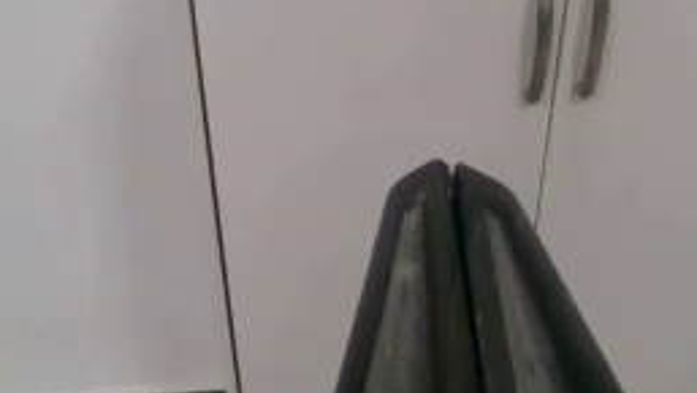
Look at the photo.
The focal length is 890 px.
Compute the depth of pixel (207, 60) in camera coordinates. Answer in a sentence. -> Along the camera's viewing axis, pixel (207, 60) is 0.570 m out.
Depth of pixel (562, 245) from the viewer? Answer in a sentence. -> Looking through the camera, pixel (562, 245) is about 0.680 m away.
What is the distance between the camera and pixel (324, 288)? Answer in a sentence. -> Pixel (324, 288) appears at a camera distance of 0.689 m.
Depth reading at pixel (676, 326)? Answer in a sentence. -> The depth at pixel (676, 326) is 0.771 m.
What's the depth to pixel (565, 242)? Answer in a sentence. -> The camera is separated from pixel (565, 242) by 0.687 m.
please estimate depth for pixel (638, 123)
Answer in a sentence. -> The range from the camera to pixel (638, 123) is 0.639 m.
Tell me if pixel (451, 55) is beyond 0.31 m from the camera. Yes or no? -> Yes
